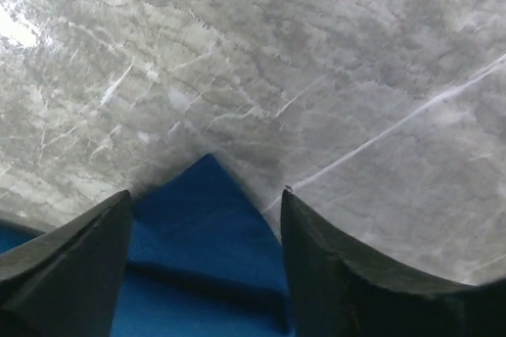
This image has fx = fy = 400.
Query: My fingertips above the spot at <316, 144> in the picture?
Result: No.
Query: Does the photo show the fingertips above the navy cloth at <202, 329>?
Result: Yes.
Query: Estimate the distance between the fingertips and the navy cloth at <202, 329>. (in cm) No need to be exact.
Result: 6 centimetres, roughly.
